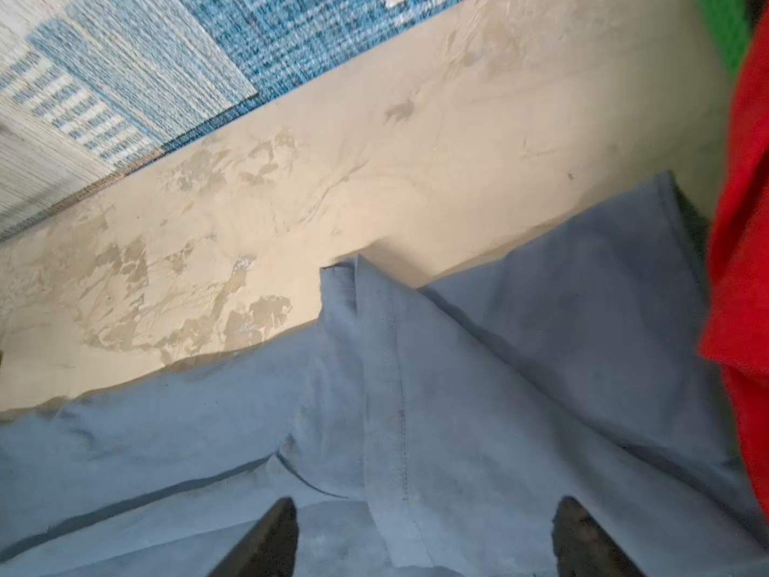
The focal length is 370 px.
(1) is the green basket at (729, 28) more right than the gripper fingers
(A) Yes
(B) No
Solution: (A)
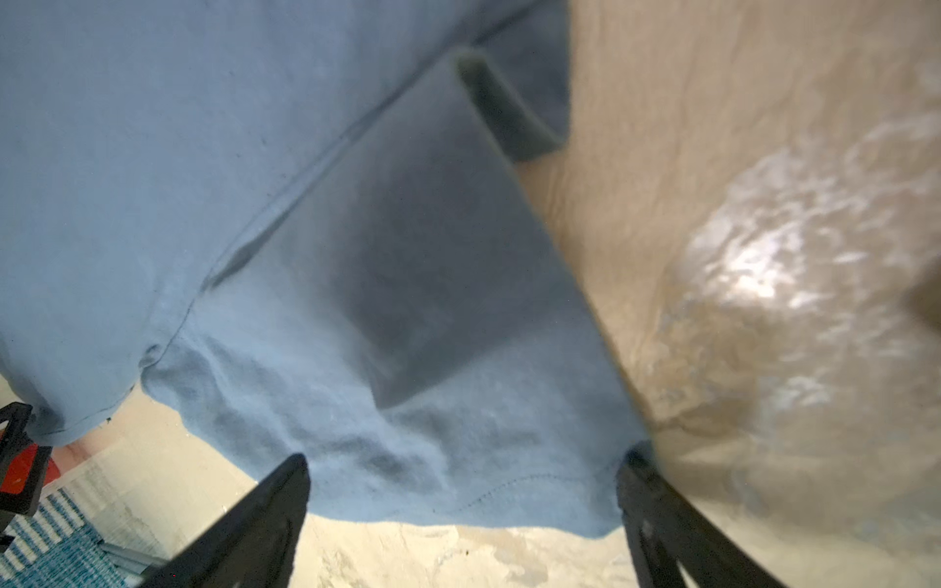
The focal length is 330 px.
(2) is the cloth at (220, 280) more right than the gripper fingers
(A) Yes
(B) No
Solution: (B)
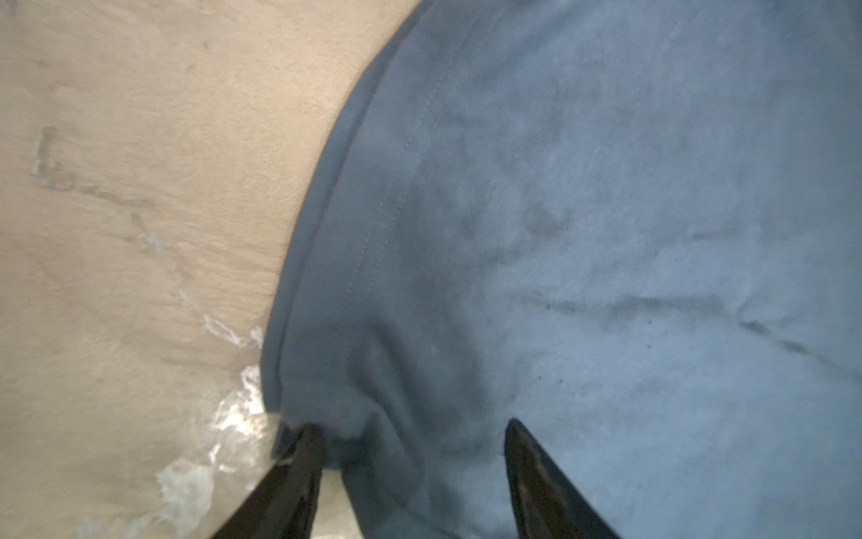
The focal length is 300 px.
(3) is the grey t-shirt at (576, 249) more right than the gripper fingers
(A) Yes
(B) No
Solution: (A)
